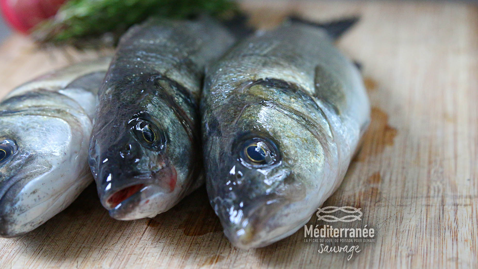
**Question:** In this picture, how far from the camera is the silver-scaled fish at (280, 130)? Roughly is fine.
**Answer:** About 32cm.

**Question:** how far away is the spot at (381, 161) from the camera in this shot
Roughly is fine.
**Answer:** Close to 39cm.

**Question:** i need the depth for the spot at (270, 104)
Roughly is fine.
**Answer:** Approximately 33cm.

